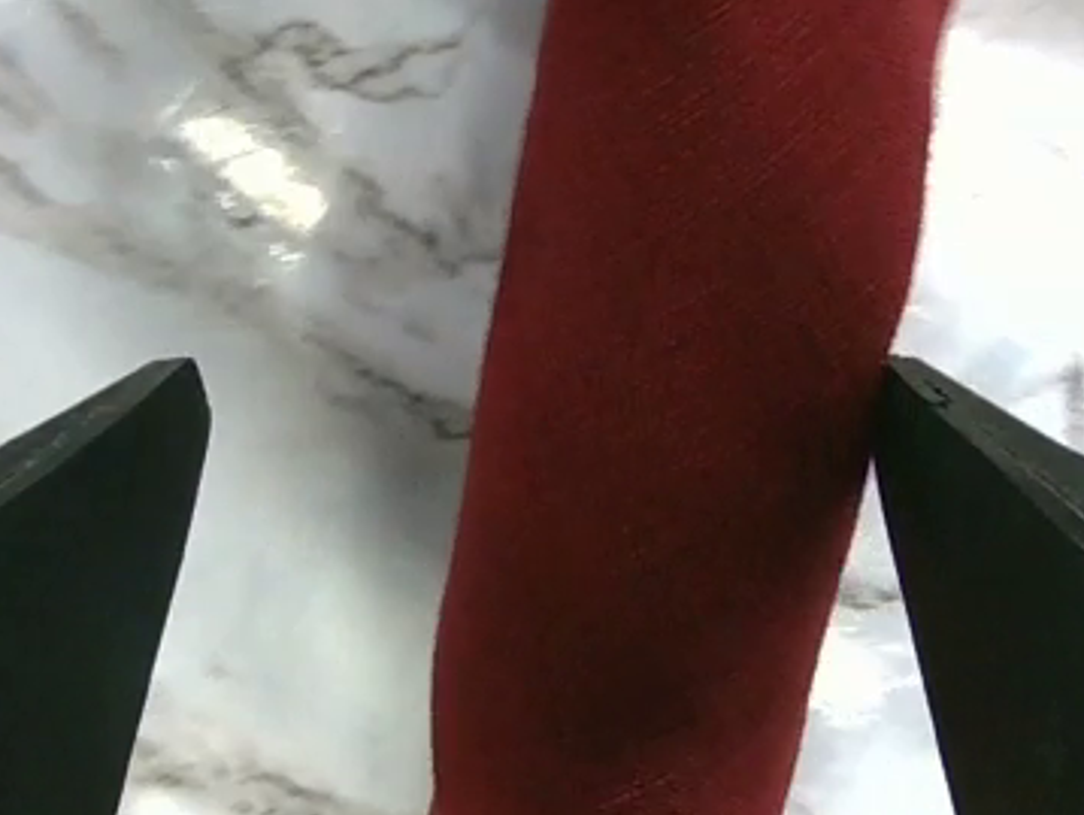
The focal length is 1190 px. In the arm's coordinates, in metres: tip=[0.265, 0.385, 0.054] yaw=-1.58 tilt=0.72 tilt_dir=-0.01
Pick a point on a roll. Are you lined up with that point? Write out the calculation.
Roll: pixel (710, 410)
Going straight down, the gripper lands at: (531, 390)
Offset right in the image ≈ 0.021 m
Offset up in the image ≈ -0.001 m
Image right, in the arm's axes = (cos(yaw), sin(yaw)) = (cos(-1.58), sin(-1.58)) = (-0.009, -1.000)
Image up, in the arm's axes = (-sin(yaw), cos(yaw)) = (1.000, -0.009)
Move = offset right × image right + offset up × image up = 0.021 × (-0.009, -1.000) + (-0.001) × (1.000, -0.009) = (-0.001, -0.021) m
Goal = tip + move = (0.265, 0.385) + (-0.001, -0.021) = (0.264, 0.364) m
Distance to move = √((-0.001)² + (-0.021)²) = 0.021 m
Lined up (within 0.02 m)? 0.021 ≥ 0.02, so no
